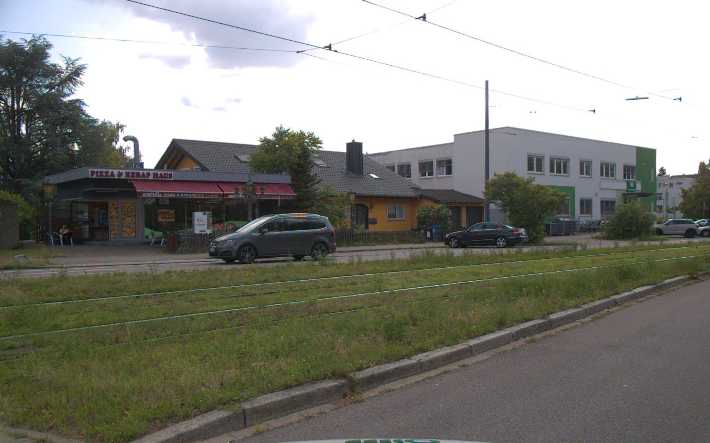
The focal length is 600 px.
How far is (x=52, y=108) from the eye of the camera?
52.1 meters

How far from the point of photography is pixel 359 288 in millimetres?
12826

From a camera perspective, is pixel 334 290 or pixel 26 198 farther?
pixel 26 198

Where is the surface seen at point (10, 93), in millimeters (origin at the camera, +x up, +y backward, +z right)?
(11232, -56466, -33145)

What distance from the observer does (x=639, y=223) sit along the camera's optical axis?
4535 cm

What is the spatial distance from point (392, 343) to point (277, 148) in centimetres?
3267

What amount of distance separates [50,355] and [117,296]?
552 centimetres

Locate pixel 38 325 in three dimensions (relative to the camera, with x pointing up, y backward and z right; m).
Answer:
(-1.43, -8.37, -4.52)

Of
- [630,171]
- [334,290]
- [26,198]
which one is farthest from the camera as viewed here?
[630,171]

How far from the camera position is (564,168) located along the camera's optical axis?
6140cm

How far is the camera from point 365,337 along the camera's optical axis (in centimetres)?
704

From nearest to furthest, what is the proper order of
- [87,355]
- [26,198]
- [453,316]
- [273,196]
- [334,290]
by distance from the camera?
[87,355] → [453,316] → [334,290] → [273,196] → [26,198]

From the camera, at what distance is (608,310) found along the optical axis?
926cm

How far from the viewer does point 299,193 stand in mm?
36776

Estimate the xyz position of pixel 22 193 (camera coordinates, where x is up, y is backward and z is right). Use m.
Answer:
(1.87, -48.81, -27.69)

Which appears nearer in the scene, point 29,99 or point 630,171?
point 29,99

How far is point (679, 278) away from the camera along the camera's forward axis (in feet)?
42.7

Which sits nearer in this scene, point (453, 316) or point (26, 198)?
point (453, 316)

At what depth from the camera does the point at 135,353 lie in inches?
244

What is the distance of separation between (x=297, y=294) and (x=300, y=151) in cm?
2677

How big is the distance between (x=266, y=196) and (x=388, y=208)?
15323 mm

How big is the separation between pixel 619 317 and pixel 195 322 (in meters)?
6.23

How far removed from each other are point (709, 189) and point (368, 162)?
45437 millimetres
